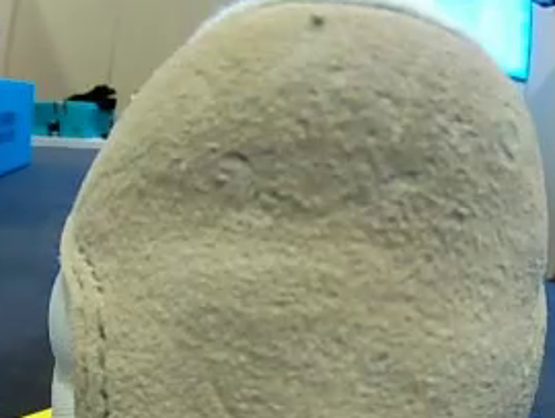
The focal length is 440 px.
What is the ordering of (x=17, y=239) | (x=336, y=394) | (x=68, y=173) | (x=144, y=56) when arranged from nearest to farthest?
(x=336, y=394) → (x=17, y=239) → (x=68, y=173) → (x=144, y=56)

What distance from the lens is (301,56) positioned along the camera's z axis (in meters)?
0.05

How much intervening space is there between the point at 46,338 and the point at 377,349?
186 millimetres

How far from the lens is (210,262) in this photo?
50 millimetres

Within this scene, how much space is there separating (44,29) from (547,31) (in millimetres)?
3276

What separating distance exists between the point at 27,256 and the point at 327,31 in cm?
29.7

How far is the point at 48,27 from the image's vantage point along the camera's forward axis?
2.24 meters

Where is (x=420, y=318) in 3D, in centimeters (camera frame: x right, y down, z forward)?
(1.7, 1.3, 4.9)

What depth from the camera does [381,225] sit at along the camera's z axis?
0.05 m

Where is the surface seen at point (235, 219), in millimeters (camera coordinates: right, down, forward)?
(-5, 1, 50)

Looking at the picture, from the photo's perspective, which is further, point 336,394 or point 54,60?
point 54,60

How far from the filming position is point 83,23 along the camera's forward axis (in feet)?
7.28

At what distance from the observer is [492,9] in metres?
1.40

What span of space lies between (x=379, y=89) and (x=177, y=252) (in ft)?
0.10

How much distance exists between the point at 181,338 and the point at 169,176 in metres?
0.02

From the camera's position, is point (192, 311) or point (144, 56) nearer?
point (192, 311)

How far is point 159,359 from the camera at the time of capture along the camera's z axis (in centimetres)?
4.8

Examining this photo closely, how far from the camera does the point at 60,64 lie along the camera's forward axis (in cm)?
226.2

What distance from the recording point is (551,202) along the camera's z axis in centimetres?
254.1

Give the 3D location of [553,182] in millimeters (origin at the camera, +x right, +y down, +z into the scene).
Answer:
(1874, -206, 2519)

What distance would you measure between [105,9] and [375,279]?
8.656 feet

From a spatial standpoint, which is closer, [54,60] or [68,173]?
[68,173]

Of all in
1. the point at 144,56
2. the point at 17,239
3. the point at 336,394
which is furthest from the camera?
the point at 144,56
